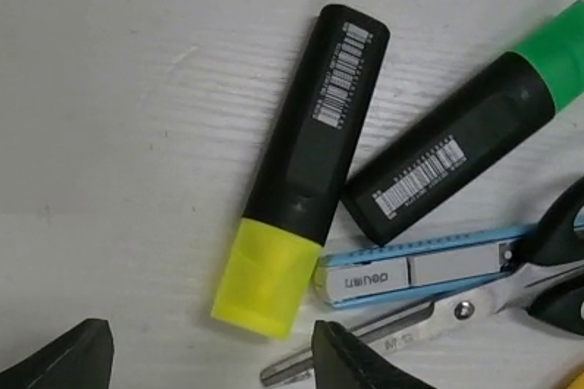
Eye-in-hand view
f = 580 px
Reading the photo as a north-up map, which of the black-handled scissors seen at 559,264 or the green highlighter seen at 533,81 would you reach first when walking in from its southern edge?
The black-handled scissors
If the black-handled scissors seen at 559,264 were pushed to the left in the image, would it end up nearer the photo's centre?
Yes
